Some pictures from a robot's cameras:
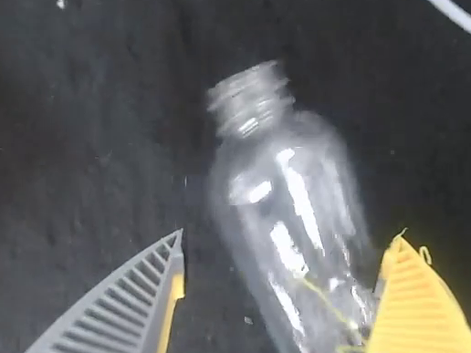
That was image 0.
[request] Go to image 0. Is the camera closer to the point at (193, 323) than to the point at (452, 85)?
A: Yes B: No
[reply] B
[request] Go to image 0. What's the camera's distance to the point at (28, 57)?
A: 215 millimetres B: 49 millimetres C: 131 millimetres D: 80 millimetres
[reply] C
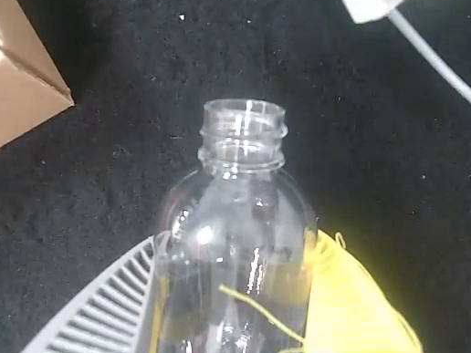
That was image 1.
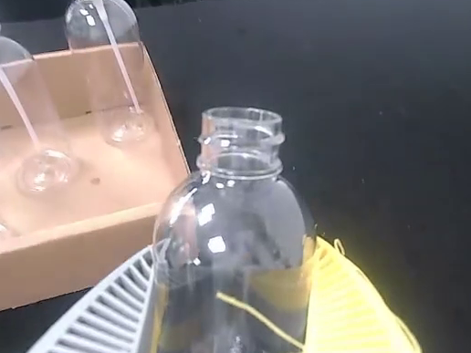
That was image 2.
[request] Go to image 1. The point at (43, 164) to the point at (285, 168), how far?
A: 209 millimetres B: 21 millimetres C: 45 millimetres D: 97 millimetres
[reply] D
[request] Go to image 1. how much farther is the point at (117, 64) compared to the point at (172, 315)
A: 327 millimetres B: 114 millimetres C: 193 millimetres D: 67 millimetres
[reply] D
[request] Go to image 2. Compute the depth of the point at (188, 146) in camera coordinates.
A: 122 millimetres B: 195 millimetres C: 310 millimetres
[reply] C
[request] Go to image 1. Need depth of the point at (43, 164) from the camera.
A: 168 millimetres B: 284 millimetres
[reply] A
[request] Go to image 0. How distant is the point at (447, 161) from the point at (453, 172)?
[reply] 5 millimetres.
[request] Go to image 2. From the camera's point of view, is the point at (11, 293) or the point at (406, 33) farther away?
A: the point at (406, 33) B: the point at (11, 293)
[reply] A
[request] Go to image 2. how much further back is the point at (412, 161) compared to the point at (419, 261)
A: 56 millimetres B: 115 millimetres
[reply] A
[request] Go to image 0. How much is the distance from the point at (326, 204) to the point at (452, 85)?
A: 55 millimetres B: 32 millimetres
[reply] A
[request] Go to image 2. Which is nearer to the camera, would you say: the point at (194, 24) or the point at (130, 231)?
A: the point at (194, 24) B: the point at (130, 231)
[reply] B
